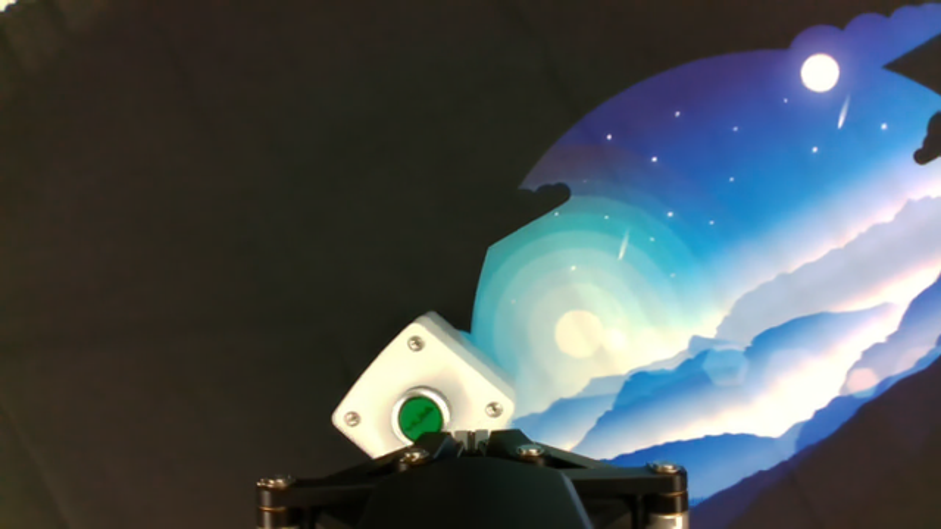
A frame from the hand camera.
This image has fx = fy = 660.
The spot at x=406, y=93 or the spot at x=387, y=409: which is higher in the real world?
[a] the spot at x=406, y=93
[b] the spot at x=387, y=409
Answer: b
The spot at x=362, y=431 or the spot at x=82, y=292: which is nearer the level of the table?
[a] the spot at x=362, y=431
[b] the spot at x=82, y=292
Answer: b
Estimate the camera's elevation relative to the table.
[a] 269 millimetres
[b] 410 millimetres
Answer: b
